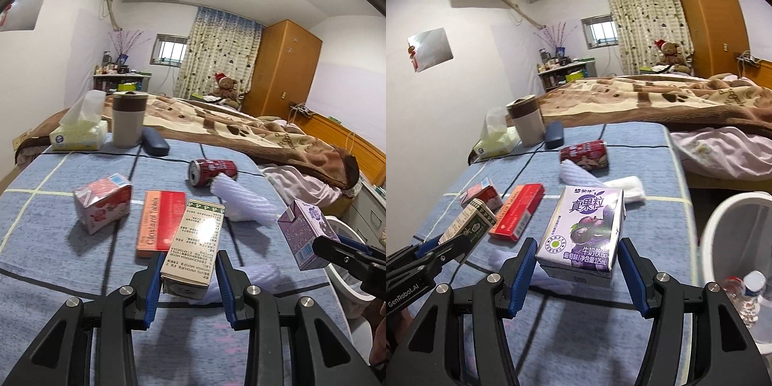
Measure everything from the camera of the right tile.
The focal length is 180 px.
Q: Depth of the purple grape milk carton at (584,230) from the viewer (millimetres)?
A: 121 mm
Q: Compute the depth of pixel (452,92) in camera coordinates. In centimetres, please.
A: 106.4 cm
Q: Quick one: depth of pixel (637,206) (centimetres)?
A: 24.9 cm
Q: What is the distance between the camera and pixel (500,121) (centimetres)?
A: 48.0 cm
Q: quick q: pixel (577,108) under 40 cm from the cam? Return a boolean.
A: false
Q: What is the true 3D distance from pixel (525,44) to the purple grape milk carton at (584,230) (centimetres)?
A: 268.7 cm
